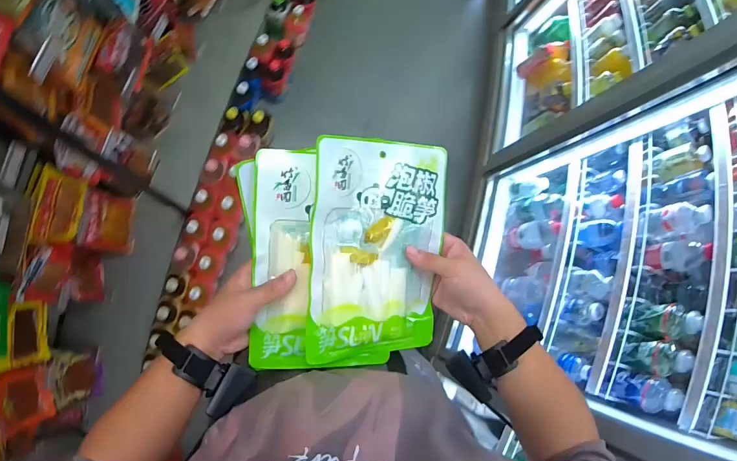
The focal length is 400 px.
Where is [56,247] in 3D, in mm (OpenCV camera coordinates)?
(-770, 44, 765)

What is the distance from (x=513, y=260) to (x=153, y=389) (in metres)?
1.304

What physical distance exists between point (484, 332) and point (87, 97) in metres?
0.958

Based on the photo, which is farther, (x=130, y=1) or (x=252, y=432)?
(x=130, y=1)

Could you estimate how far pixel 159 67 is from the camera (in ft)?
3.646

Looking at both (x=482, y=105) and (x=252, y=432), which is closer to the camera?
(x=252, y=432)

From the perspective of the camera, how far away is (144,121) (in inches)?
45.36

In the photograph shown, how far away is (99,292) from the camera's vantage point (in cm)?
110.4

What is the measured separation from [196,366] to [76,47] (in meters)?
0.720

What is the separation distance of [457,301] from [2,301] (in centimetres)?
91.1

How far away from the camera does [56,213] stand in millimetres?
757

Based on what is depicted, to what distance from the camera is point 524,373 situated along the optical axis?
39.2 cm

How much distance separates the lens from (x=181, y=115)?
1210 mm

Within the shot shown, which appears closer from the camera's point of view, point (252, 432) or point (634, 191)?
point (252, 432)

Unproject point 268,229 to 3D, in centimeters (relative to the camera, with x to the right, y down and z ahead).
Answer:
(-10.1, -0.1, 39.5)

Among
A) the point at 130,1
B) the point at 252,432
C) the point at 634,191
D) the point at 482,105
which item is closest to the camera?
the point at 252,432

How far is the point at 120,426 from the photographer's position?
0.305 meters

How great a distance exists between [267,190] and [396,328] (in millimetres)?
213

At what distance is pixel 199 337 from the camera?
36.9cm

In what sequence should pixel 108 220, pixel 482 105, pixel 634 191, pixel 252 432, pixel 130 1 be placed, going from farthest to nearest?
pixel 482 105 > pixel 108 220 > pixel 634 191 > pixel 130 1 > pixel 252 432

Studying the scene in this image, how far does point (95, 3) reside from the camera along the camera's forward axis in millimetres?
653

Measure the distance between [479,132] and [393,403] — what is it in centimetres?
154.5

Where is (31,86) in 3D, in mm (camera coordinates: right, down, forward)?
(-636, -286, 520)
